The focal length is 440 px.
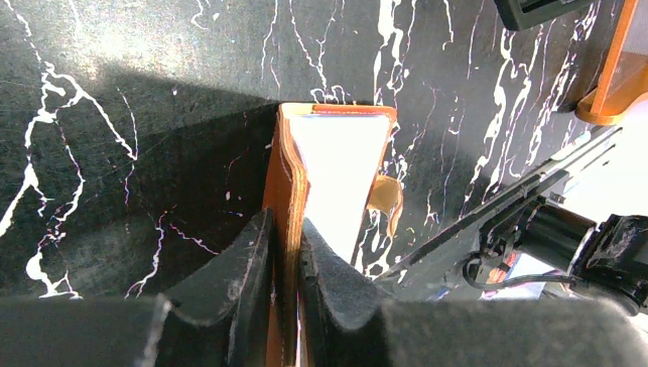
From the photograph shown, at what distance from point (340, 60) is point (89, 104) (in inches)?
4.36

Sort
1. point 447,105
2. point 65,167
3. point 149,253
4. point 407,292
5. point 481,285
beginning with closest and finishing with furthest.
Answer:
point 65,167 → point 149,253 → point 447,105 → point 407,292 → point 481,285

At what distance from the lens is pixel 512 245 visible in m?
0.48

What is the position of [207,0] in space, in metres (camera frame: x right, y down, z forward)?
(-0.039, -0.061, 0.141)

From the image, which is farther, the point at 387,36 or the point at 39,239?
the point at 387,36

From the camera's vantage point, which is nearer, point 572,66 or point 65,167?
point 65,167

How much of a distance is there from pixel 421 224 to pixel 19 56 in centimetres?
27.5

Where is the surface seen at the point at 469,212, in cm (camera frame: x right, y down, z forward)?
(12.4, 2.4, 38.8)

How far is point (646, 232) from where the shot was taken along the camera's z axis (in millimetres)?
417

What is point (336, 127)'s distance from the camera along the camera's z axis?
19.5cm

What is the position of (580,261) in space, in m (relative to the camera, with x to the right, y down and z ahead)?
(0.251, 0.076, 0.447)

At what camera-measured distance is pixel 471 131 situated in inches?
12.79

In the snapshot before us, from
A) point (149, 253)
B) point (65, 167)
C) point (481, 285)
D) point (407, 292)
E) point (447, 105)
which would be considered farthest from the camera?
point (481, 285)

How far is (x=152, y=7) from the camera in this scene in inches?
5.07

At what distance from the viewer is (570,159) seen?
0.56 metres

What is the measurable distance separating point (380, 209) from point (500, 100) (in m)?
0.15

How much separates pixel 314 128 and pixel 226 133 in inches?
1.54

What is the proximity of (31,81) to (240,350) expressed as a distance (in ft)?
0.32

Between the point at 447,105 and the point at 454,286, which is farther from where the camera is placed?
the point at 454,286

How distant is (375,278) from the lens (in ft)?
1.02

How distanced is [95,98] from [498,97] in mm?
292

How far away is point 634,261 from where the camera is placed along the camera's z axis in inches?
15.92

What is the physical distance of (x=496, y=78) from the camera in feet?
1.05
